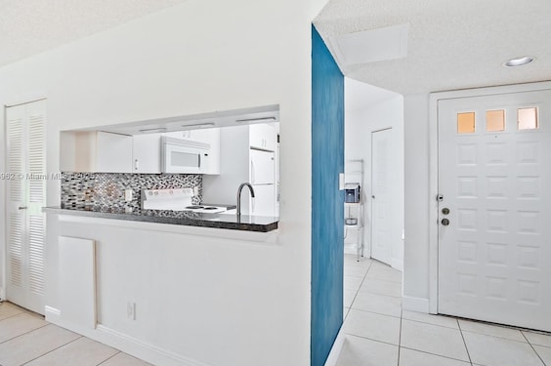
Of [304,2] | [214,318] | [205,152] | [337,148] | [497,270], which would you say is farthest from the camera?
[205,152]

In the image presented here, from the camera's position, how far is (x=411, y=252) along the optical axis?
304cm

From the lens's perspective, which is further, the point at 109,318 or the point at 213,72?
the point at 109,318

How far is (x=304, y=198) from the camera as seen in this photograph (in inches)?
64.4

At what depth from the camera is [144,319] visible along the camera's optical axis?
2200mm

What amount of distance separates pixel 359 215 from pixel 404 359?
3069 mm

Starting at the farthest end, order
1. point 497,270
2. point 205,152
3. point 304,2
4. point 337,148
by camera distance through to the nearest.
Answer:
point 205,152
point 497,270
point 337,148
point 304,2

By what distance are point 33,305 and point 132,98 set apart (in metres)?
2.44

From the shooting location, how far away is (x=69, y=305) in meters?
2.60

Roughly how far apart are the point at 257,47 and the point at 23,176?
2.98m

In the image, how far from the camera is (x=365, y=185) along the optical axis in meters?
5.11

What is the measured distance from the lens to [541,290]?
8.38 feet

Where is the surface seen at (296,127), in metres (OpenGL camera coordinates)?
(0.12, 0.31, -1.62)

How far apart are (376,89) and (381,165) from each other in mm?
1374

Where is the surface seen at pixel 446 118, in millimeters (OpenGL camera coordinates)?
(1728, 651, -2874)

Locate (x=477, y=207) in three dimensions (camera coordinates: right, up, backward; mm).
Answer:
(1958, -234, -2781)

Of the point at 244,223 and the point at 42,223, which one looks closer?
the point at 244,223

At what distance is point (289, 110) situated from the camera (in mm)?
1637

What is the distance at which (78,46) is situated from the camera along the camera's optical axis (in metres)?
2.59

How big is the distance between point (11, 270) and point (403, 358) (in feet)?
13.2

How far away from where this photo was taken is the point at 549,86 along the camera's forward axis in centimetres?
249

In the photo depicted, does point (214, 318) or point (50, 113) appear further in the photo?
point (50, 113)

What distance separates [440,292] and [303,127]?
244 cm
